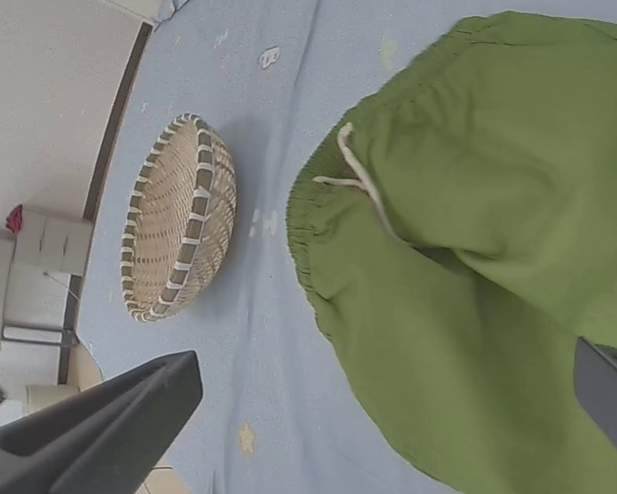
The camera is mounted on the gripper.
d(the spot at pixel 79,35, the spot at pixel 51,77) (centimeters): 39
the spot at pixel 381,169 observed depth (centimeters): 29
the spot at pixel 51,77 depth from viewpoint (centimeters): 271
lens-to-spot at pixel 75,4 distance (centimeters): 262
the spot at pixel 79,35 observed depth (centimeters): 273
estimated 3D distance, the spot at pixel 75,4 to the spot at pixel 360,224 (centimeters): 349
closer one (the spot at pixel 153,1, the spot at pixel 74,269): spot at pixel 153,1
